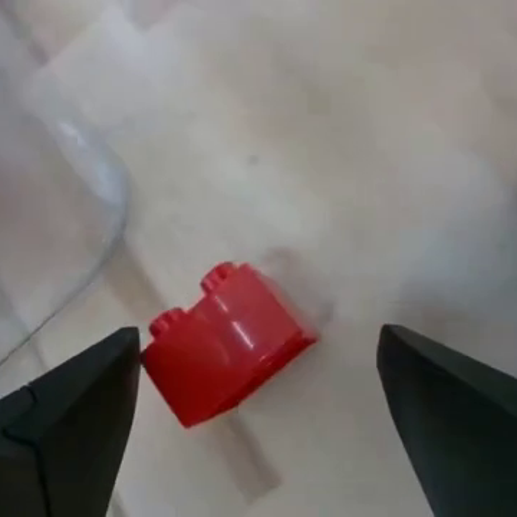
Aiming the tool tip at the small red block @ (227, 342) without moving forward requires 0.3 in left and 0.3 in up.
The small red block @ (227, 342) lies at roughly 3.8 in from the camera.
